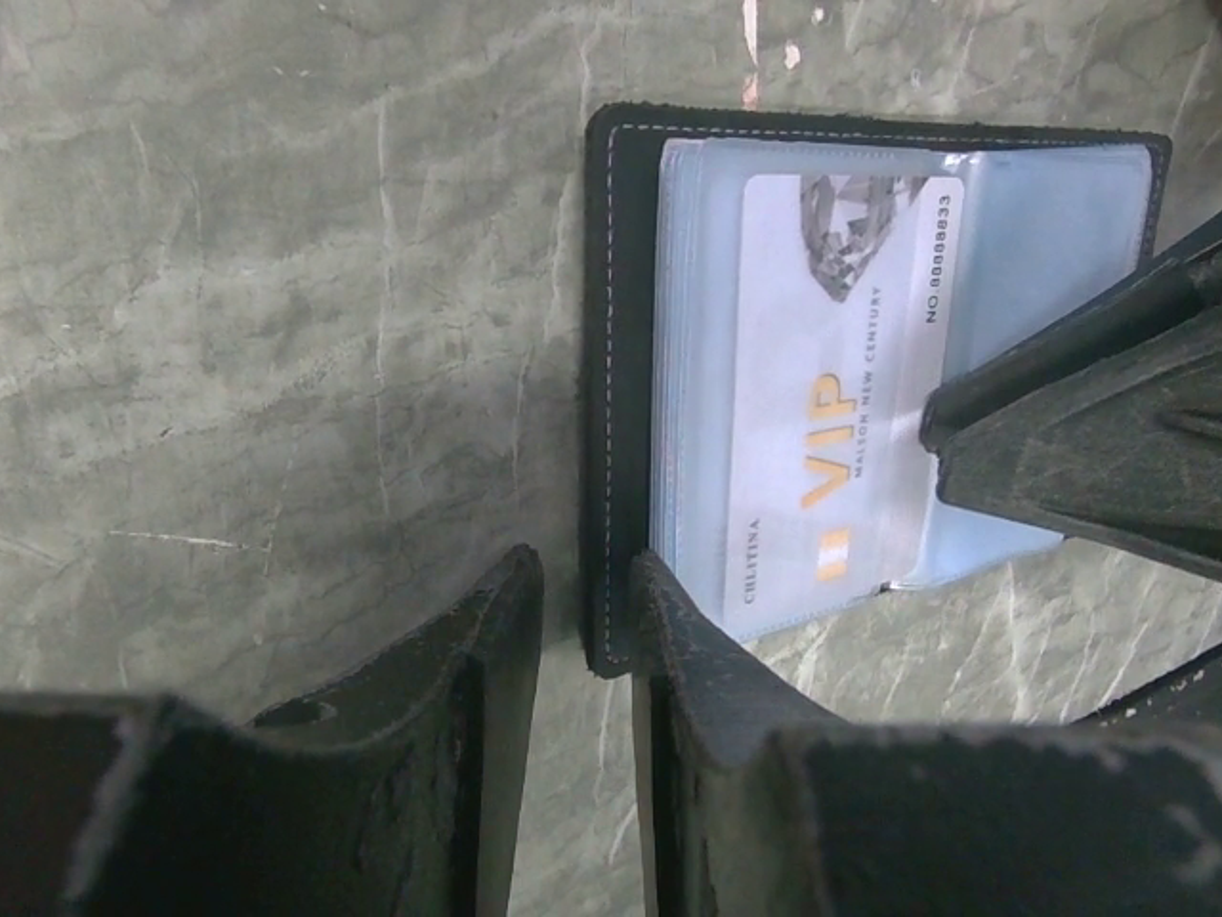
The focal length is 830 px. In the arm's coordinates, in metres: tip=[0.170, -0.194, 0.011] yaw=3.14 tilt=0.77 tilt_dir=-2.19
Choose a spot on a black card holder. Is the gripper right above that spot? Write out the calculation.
Black card holder: pixel (627, 132)
Spot straight below the gripper: (571, 551)
Error right in the image: about 0.009 m
Error up in the image: about 0.072 m
Image right, in the arm's axes = (cos(yaw), sin(yaw)) = (cos(3.14), sin(3.14)) = (-1.000, 0.002)
Image up, in the arm's axes = (-sin(yaw), cos(yaw)) = (-0.002, -1.000)
Move = error right * image right + error up * image up = 0.009 * (-1.000, 0.002) + 0.072 * (-0.002, -1.000) = (-0.009, -0.072) m
Target = tip + move = (0.170, -0.194) + (-0.009, -0.072) = (0.161, -0.266) m
Length of the move = sqrt((-0.009)^2 + (-0.072)^2) = 0.073 m
Lined up (within 0.02 m)? 0.073 >= 0.02, so no
